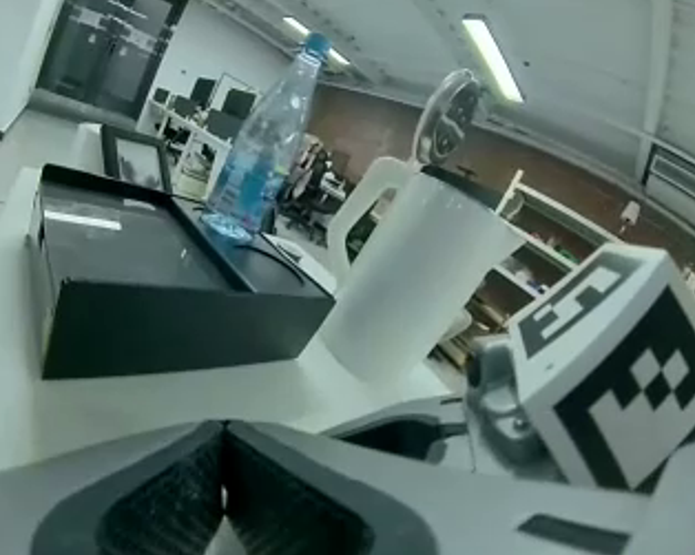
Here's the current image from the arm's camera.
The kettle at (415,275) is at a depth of 0.38 m.
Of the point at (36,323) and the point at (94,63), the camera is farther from the point at (94,63).
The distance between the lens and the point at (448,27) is 3.04 m.
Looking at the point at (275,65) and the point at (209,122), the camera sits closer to the point at (209,122).
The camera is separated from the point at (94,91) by 3.40 m.
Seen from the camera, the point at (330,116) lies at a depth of 5.43 m.
